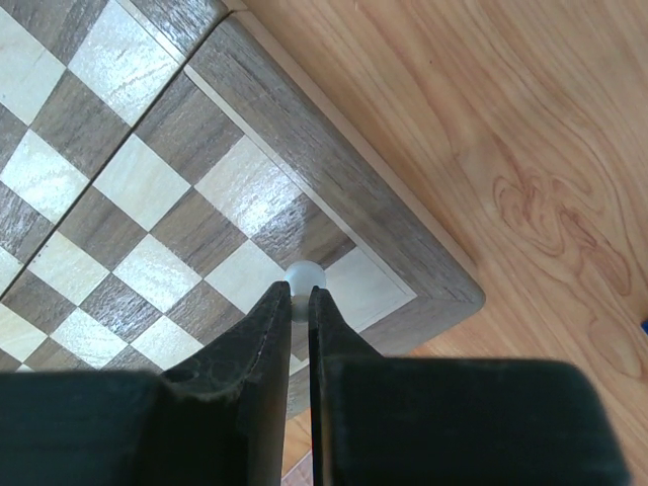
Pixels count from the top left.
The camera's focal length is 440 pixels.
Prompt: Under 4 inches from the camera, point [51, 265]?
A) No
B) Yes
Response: A)

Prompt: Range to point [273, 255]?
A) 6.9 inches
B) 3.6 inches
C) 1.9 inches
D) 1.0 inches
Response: A)

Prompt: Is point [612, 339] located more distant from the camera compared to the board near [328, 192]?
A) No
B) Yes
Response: B)

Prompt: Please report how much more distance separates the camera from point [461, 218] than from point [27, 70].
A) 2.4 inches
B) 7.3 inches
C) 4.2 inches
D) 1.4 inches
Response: D)

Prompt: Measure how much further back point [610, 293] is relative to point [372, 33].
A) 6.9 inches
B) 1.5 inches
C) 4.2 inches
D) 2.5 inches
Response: B)

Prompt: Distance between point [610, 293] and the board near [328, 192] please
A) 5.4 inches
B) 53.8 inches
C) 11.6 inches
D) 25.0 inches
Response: A)

